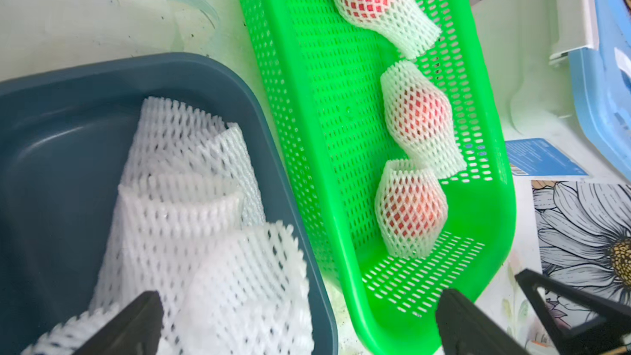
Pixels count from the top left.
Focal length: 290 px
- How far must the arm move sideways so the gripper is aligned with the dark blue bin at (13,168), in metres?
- It's 0.17 m left.
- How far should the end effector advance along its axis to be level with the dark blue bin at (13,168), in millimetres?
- Estimated 85 mm.
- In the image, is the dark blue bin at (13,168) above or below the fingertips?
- The dark blue bin at (13,168) appears above the fingertips in the image.
